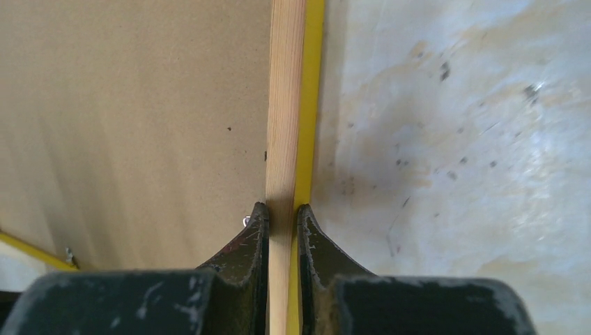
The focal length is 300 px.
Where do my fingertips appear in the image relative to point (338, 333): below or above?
Above.
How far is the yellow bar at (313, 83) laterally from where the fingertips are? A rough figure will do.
12 mm to the right.
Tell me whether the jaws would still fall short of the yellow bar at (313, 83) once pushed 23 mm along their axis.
Yes.
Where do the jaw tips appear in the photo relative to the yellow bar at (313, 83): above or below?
Below.
